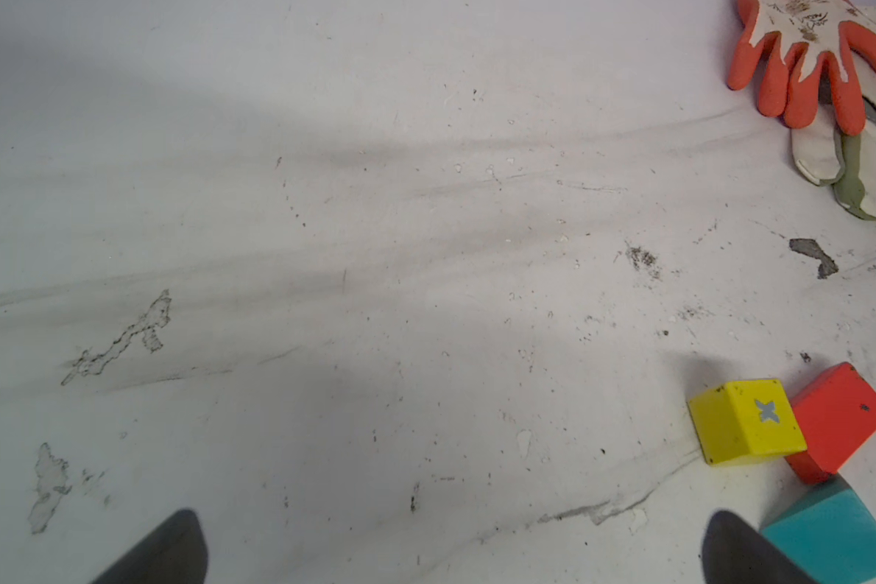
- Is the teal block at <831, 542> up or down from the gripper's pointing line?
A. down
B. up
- A.
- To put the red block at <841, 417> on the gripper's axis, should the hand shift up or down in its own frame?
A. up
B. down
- B.
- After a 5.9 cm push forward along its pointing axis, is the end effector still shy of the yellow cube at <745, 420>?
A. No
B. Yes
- B.
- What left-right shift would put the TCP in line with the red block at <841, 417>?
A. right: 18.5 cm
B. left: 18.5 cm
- A.
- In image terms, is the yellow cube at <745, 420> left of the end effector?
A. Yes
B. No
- B.
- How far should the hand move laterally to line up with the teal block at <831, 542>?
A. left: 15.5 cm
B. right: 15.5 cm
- B.
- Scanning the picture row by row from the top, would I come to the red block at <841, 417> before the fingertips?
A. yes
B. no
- A.
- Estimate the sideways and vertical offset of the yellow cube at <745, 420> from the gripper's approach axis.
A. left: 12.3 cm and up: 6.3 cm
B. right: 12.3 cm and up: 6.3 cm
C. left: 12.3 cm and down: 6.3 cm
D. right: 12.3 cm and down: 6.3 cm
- D.
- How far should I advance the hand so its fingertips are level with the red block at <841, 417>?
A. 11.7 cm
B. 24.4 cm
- A.
